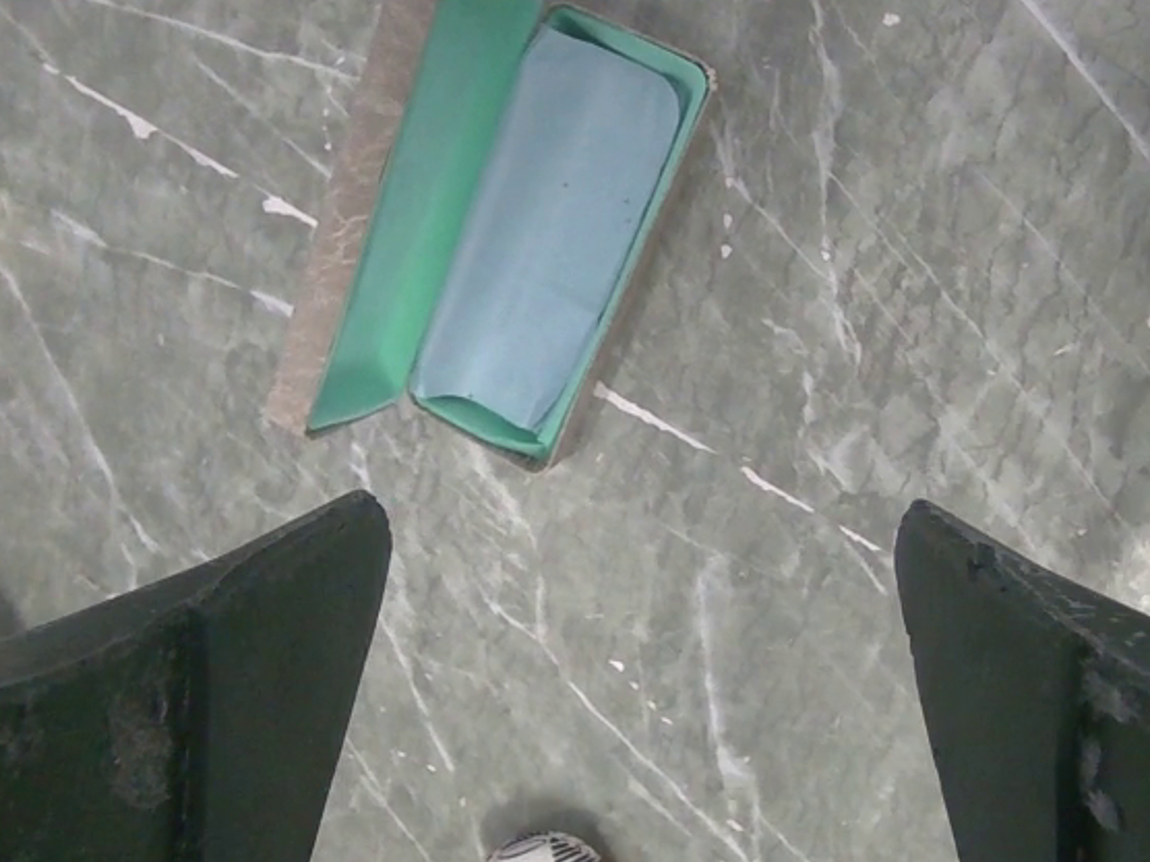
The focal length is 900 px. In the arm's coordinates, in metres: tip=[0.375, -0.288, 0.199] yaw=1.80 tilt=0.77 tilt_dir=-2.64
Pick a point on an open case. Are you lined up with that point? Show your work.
Open case: at (505, 236)
Going straight down, the gripper lands at: (786, 379)
Gap right in the picture ≈ -0.102 m
Gap up in the picture ≈ 0.051 m
Picture right, in the arm's axes = (cos(yaw), sin(yaw)) = (cos(1.80), sin(1.80)) = (-0.227, 0.974)
Picture up, in the arm's axes = (-sin(yaw), cos(yaw)) = (-0.974, -0.227)
Move = gap right * picture right + gap up * picture up = -0.102 * (-0.227, 0.974) + 0.051 * (-0.974, -0.227) = (-0.027, -0.111) m
Target = tip + move = (0.375, -0.288) + (-0.027, -0.111) = (0.348, -0.399) m
Distance to move = sqrt((-0.027)^2 + (-0.111)^2) = 0.114 m
Lined up (within 0.02 m)? 0.114 >= 0.02, so no
